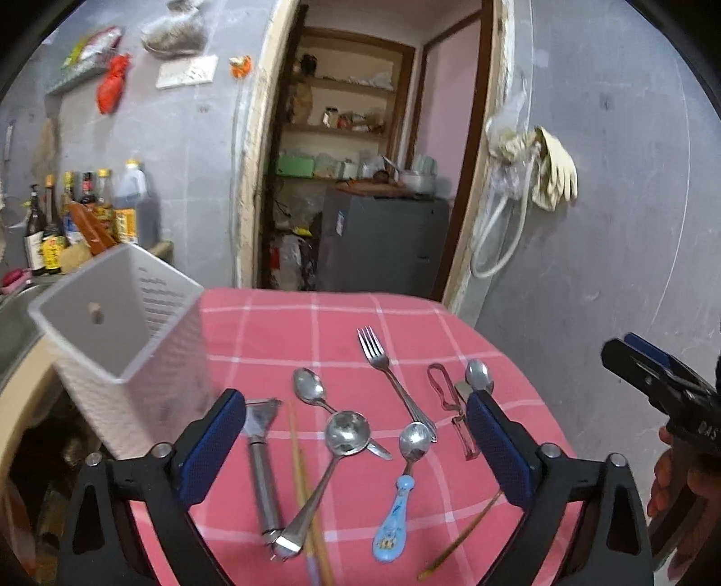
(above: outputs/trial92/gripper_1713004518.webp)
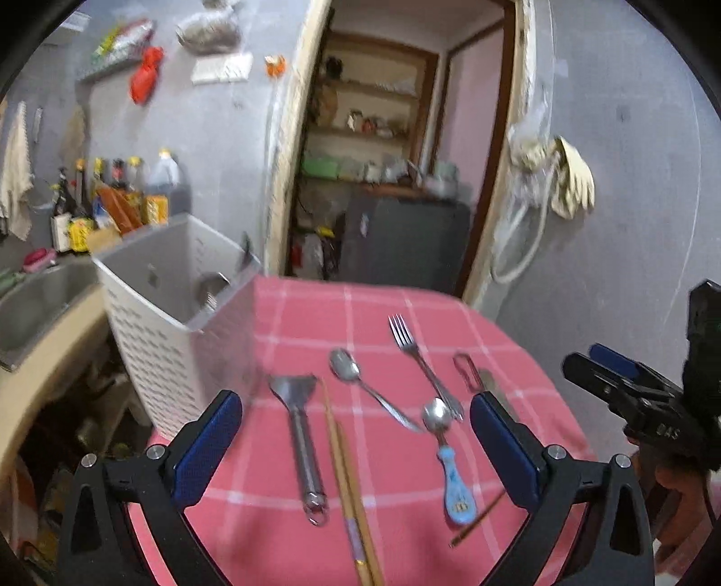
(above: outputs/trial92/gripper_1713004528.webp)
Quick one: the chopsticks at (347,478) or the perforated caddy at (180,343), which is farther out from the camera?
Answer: chopsticks
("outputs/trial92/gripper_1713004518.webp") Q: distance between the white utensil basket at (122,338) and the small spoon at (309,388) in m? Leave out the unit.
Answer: 0.195
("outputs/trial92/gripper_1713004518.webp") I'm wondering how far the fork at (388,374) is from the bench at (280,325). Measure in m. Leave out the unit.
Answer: 0.164
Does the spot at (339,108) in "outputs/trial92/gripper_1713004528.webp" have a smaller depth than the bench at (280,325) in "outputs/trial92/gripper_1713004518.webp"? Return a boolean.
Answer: false
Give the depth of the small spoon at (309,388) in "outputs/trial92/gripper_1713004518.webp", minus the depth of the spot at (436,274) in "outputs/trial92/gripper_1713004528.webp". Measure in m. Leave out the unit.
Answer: -1.032
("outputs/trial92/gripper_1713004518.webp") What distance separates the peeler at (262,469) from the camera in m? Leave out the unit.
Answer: 0.195
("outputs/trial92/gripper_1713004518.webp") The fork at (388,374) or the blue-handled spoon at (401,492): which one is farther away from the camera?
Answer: fork
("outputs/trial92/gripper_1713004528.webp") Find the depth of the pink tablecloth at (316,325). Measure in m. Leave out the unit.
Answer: 0.385
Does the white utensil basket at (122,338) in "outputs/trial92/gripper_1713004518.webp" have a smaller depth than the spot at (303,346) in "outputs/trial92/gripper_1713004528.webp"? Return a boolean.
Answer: true
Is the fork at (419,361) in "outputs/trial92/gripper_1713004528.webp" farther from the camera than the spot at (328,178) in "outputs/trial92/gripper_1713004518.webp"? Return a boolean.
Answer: false
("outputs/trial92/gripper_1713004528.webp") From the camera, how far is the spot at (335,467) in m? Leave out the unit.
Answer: 0.206
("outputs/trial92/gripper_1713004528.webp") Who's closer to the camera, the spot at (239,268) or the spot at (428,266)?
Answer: spot at (239,268)
